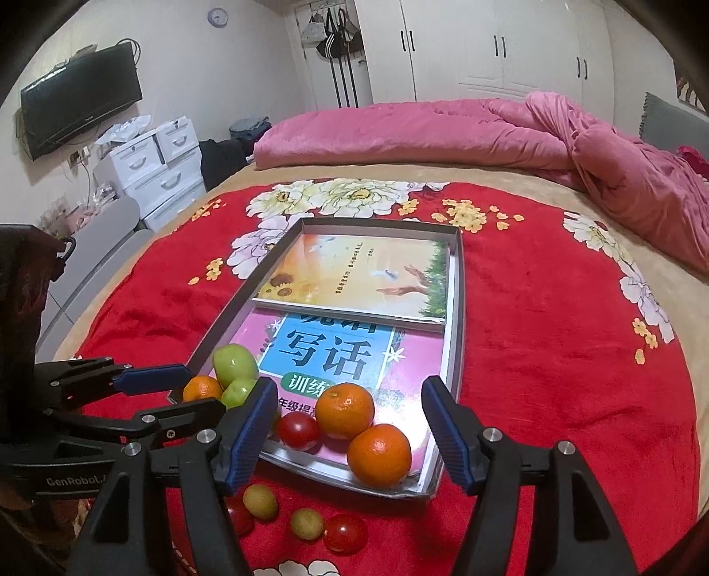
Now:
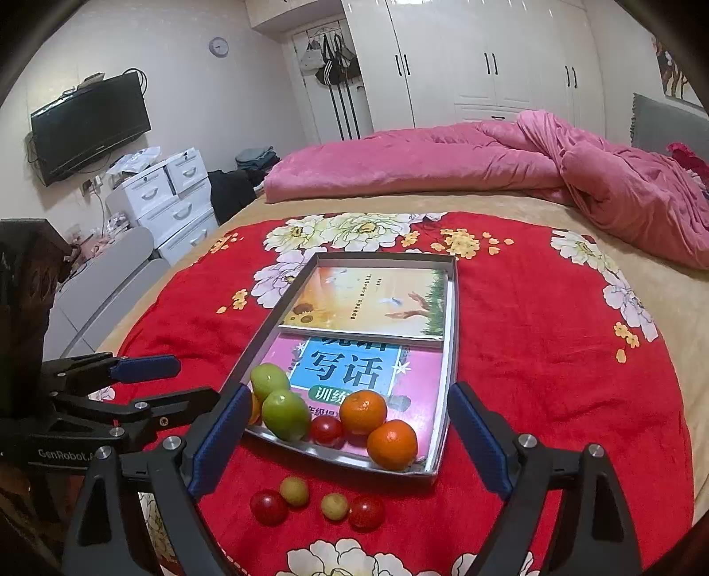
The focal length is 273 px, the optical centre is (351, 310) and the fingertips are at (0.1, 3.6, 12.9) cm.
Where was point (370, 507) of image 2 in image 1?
[349, 529]
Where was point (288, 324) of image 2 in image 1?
[263, 298]
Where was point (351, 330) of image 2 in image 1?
[335, 306]
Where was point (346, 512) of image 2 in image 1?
[320, 532]
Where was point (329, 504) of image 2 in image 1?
[300, 520]
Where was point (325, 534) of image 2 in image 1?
[295, 554]
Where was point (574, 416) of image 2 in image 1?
[592, 423]
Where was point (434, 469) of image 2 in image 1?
[430, 490]
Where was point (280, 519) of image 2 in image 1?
[244, 532]
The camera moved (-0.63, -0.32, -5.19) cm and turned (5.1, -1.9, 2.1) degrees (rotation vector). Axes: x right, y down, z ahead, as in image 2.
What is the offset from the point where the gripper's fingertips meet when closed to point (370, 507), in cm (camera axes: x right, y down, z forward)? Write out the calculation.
Match in image 1: (349, 529)
Lens distortion: too large to triangulate
Depth ≈ 16.6 cm
Right of the camera ≈ 1.4 cm
Down from the camera ≈ 14.9 cm
From the fingertips = (right, down, depth) - fingertips = (1.4, 14.9, 16.6) - (0.1, 3.6, 12.9) = (1.3, 11.3, 3.7) cm
Would the fingertips close on that exact spot? no
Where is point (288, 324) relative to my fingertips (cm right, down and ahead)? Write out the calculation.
Match in image 1: (263, 298)
Lens distortion: too large to triangulate
Depth ≈ 34.0 cm
Right of the camera ≈ -8.0 cm
Down from the camera ≈ 1.9 cm
From the fingertips = (right, down, depth) - fingertips = (-8.0, 1.9, 34.0) - (0.1, 3.6, 12.9) = (-8.1, -1.7, 21.1) cm
Would the fingertips close on that exact spot? no
